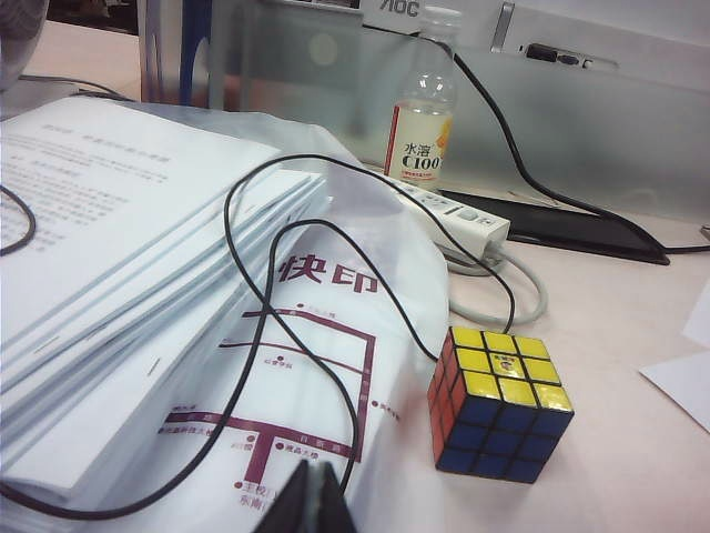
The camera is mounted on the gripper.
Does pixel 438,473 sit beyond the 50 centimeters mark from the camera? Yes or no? No.
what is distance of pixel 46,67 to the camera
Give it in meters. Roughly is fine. Roughly 0.78 meters.
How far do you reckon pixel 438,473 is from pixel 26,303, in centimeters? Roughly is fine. Roughly 21 centimeters.
